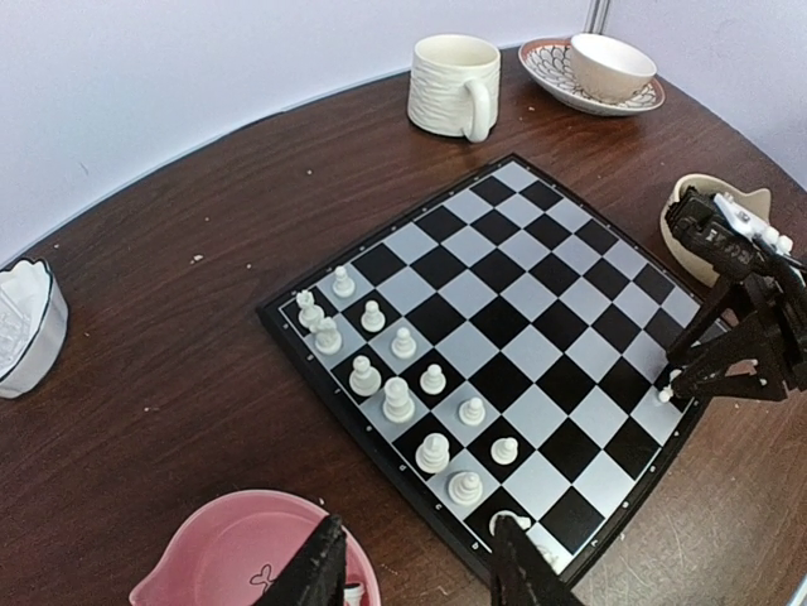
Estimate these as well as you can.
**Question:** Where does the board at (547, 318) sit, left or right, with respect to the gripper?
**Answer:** right

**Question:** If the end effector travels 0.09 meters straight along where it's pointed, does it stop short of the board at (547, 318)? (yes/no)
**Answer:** yes

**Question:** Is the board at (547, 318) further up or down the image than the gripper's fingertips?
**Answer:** up

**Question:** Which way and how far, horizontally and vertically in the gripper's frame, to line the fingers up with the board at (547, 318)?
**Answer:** right by 9.1 centimeters and down by 3.6 centimeters

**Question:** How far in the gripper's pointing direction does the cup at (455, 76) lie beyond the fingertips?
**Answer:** ~36.4 centimeters

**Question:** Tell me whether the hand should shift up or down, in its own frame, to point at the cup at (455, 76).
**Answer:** up

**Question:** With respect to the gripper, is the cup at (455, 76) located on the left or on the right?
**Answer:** right

